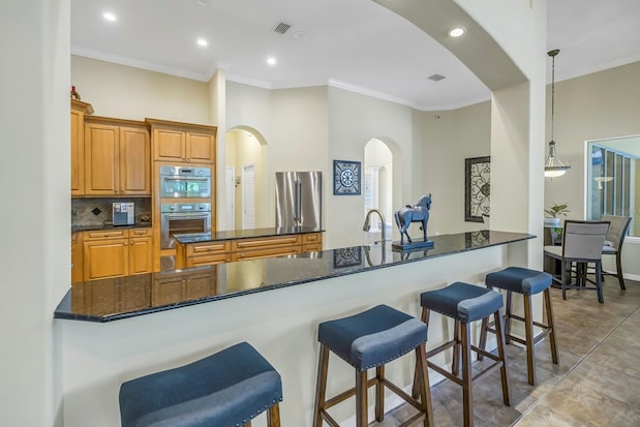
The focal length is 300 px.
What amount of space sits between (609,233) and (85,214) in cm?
751

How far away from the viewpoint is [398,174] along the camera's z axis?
6382 mm

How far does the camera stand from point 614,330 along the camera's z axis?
288 centimetres

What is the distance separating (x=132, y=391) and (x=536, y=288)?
2416mm

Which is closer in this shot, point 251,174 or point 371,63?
point 371,63

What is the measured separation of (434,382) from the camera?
2.13m

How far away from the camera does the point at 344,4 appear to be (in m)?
3.16

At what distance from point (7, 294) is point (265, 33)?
3.79 metres

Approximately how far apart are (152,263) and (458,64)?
5.34m

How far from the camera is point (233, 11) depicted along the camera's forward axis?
10.7ft

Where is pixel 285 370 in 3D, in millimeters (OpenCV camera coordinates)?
(-165, 764, 1471)

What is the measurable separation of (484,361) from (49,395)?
8.68ft

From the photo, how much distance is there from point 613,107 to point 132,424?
21.4 ft

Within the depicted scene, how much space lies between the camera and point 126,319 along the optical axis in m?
1.11

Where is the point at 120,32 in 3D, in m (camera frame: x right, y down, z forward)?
(-2.43, -2.21, 3.68)

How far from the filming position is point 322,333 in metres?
1.42

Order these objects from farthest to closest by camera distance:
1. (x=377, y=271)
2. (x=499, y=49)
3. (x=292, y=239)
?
(x=292, y=239)
(x=499, y=49)
(x=377, y=271)

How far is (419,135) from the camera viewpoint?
256 inches

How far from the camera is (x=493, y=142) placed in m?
2.89

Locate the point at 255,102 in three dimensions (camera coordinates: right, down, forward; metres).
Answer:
(-1.09, -1.88, 5.11)

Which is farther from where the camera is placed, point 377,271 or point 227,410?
point 377,271

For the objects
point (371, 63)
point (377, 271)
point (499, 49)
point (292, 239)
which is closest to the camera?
point (377, 271)

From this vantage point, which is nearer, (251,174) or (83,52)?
(83,52)
